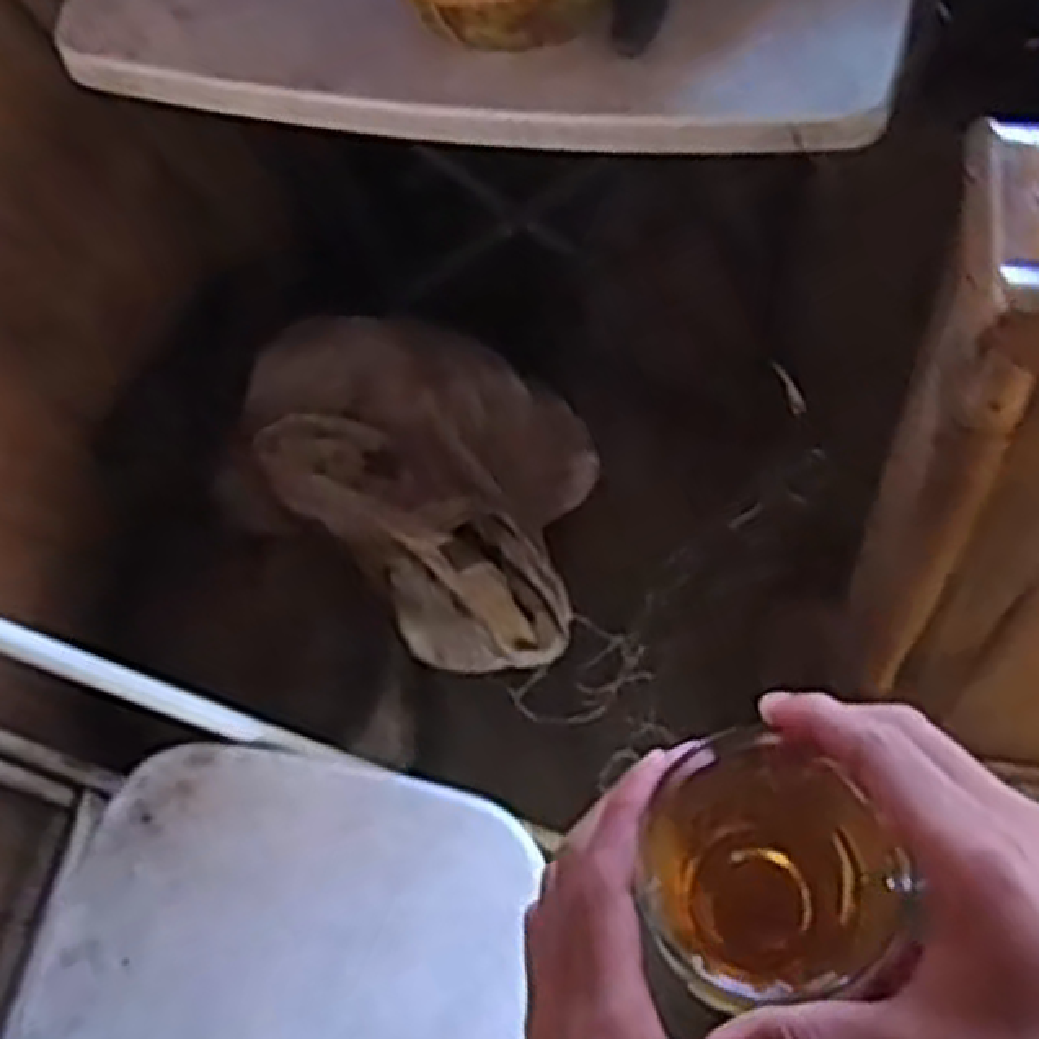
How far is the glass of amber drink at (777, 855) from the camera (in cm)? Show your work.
Edges: (740, 729), (740, 1014)
Physical size ≈ 9.2 cm
Size in the image = 1014 - 729 = 285 px
Focal length ≈ 1290 px
Distance from the camera = focal length · physical size / size in the image = 1290 · 9.2 / 285 = 41.6 cm
